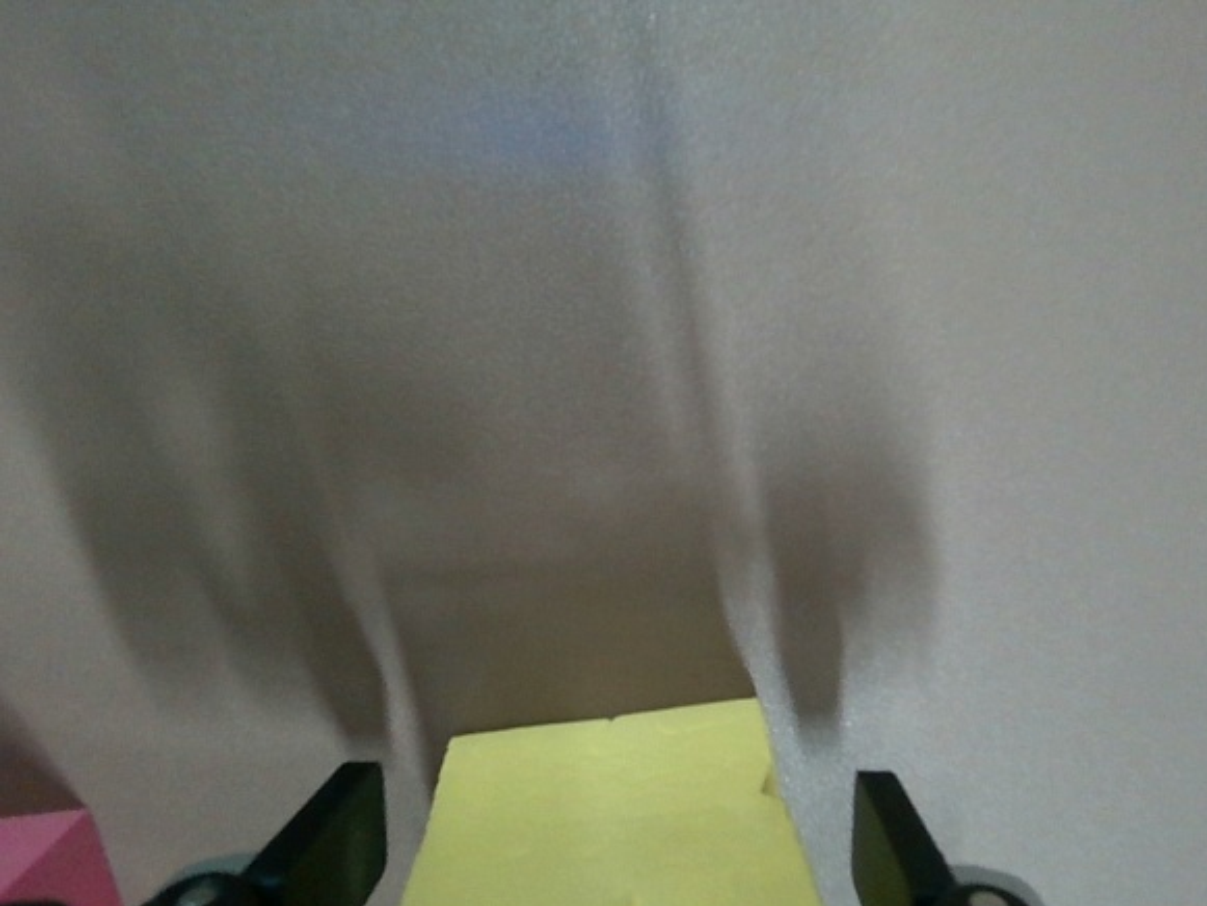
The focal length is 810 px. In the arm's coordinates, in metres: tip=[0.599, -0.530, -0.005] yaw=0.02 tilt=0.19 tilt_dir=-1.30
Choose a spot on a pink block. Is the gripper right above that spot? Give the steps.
Pink block: pixel (52, 857)
Where the gripper would land: (620, 805)
Offset right in the image ≈ -0.109 m
Offset up in the image ≈ 0.000 m
Image right, in the arm's axes = (cos(yaw), sin(yaw)) = (cos(0.02), sin(0.02)) = (1.000, 0.020)
Image up, in the arm's axes = (-sin(yaw), cos(yaw)) = (-0.020, 1.000)
Move = offset right × image right + offset up × image up = -0.109 × (1.000, 0.020) + 0.000 × (-0.020, 1.000) = (-0.109, -0.002) m
Target = tip + move = (0.599, -0.530) + (-0.109, -0.002) = (0.490, -0.532) m
Distance to move = √((-0.109)² + (-0.002)²) = 0.109 m
Lined up (within 0.02 m)? 0.109 ≥ 0.02, so no
